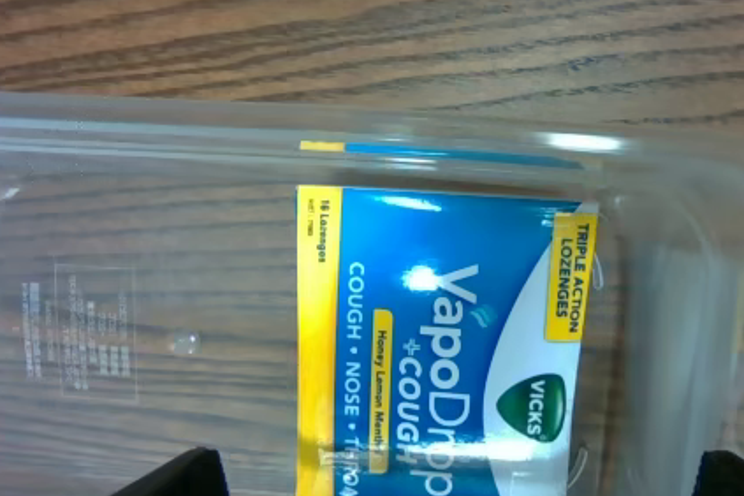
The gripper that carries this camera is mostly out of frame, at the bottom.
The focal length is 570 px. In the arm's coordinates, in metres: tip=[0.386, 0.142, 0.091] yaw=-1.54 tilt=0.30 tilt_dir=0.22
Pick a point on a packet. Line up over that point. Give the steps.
Packet: at (445, 275)
Going straight down, the gripper lands at: (464, 372)
Gap right in the image ~ -0.005 m
Gap up in the image ~ 0.026 m
Image right, in the arm's axes = (cos(yaw), sin(yaw)) = (cos(-1.54), sin(-1.54)) = (0.031, -1.000)
Image up, in the arm's axes = (-sin(yaw), cos(yaw)) = (1.000, 0.031)
Move = gap right * image right + gap up * image up = -0.005 * (0.031, -1.000) + 0.026 * (1.000, 0.031) = (0.026, 0.006) m
New position = tip + move = (0.386, 0.142) + (0.026, 0.006) = (0.412, 0.148) m
Distance to move = sqrt(0.026**2 + 0.006**2) = 0.027 m
Lined up to begin with (within 0.02 m)? 0.027 >= 0.02, so no
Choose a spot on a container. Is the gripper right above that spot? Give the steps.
Container: at (116, 199)
Going straight down, the gripper lands at: (464, 372)
Gap right in the image ~ -0.124 m
Gap up in the image ~ 0.046 m
Image right, in the arm's axes = (cos(yaw), sin(yaw)) = (cos(-1.54), sin(-1.54)) = (0.031, -1.000)
Image up, in the arm's axes = (-sin(yaw), cos(yaw)) = (1.000, 0.031)
Move = gap right * image right + gap up * image up = -0.124 * (0.031, -1.000) + 0.046 * (1.000, 0.031) = (0.042, 0.125) m
New position = tip + move = (0.386, 0.142) + (0.042, 0.125) = (0.428, 0.267) m
Distance to move = sqrt(0.042**2 + 0.125**2) = 0.132 m
Lined up (within 0.02 m)? 0.132 >= 0.02, so no
